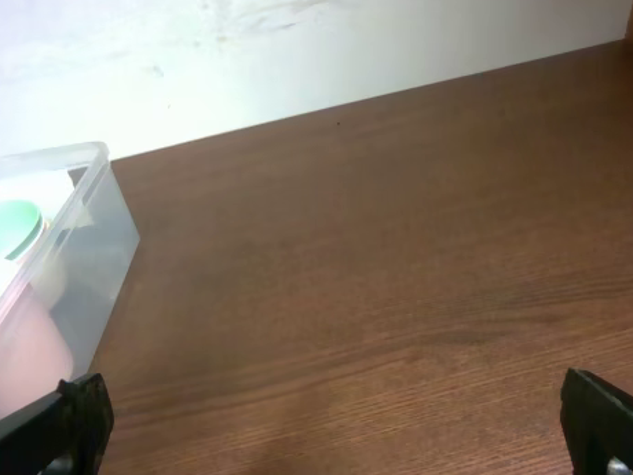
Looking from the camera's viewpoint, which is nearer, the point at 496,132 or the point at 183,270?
the point at 183,270

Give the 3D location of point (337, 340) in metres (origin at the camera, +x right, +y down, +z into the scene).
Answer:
(0.014, 0.069, 0.301)

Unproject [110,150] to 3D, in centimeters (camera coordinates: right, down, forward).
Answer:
(-27.1, -11.5, 59.1)

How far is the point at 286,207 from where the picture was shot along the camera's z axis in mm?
437

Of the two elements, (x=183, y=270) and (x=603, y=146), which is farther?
(x=603, y=146)

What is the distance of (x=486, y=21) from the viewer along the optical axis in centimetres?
58.2

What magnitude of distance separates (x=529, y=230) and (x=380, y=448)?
21.2 centimetres

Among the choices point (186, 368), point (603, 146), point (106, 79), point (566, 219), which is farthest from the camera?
point (106, 79)

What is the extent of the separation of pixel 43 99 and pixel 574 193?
59.2 cm

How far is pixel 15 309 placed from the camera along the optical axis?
0.246 meters

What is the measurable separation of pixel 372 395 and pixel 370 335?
0.045 meters

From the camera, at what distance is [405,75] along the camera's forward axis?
60.5cm

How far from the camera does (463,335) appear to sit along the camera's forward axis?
287 mm

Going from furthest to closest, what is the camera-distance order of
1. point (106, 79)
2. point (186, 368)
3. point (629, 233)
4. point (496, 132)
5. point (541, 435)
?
point (106, 79) → point (496, 132) → point (629, 233) → point (186, 368) → point (541, 435)

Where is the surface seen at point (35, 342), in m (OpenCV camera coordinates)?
(-0.165, 0.061, 0.263)

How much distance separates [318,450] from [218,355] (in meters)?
0.100

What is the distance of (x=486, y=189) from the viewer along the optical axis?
40.4 centimetres

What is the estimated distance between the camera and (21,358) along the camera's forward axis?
0.823 ft

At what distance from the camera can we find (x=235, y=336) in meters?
0.319

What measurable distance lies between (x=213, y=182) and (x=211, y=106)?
0.137 meters

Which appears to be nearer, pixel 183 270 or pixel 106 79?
pixel 183 270

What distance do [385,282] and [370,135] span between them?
9.71 inches

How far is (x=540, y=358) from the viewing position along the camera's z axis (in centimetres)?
26.4
